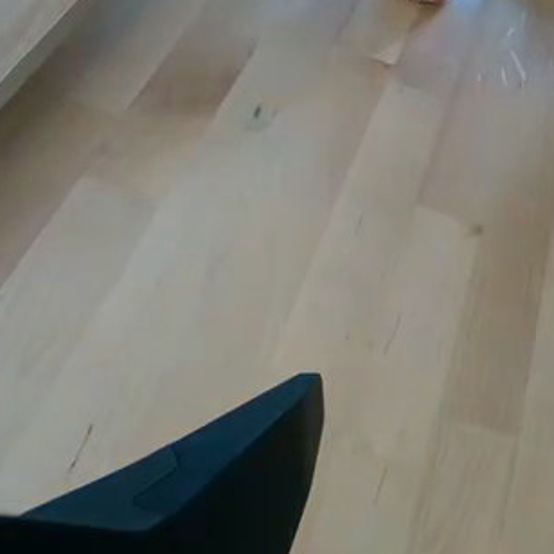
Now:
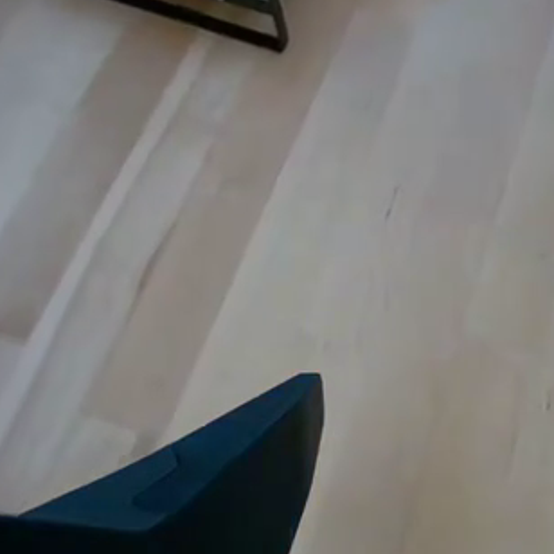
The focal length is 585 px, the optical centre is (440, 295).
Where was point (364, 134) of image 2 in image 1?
[58, 344]
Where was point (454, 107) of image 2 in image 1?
[192, 305]
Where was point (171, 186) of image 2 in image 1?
out of view
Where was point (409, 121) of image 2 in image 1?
[126, 326]
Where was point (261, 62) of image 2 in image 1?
out of view
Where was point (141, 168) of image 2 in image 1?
out of view
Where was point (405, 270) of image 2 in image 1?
hidden
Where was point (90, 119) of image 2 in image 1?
out of view
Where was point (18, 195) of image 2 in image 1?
out of view
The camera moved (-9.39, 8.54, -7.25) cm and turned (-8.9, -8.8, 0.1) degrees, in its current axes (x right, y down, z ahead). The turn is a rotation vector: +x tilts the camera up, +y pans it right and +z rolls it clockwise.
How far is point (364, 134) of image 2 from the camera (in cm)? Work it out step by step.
Same point in image 1: (58, 344)
Lens distortion: small
With the camera's turn undone = (58, 344) rotated by (8.9, 8.8, -0.1) degrees = (176, 253)
Disparity in x = 176 - 364 = -188 px
Pixels from centre = 176 - 440 = -264 px
Depth = (focal length * move right - pixels from centre * move ahead) / disparity = (585 * (-9.39) - (-264) * (-7.25)) / (-188) = (-5493.15 - 1914) / (-188) = -7407.15 / (-188) = 39.4 cm
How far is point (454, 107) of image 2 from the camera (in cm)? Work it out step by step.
Same point in image 1: (192, 305)
Lens distortion: small
With the camera's turn undone = (192, 305) rotated by (8.9, 8.8, -0.1) degrees = (291, 216)
Disparity in x = 291 - 454 = -163 px
Pixels from centre = 291 - 440 = -149 px
Depth = (focal length * move right - pixels from centre * move ahead) / disparity = (585 * (-9.39) - (-149) * (-7.25)) / (-163) = (-5493.15 - 1080.25) / (-163) = -6573.4 / (-163) = 40.3 cm
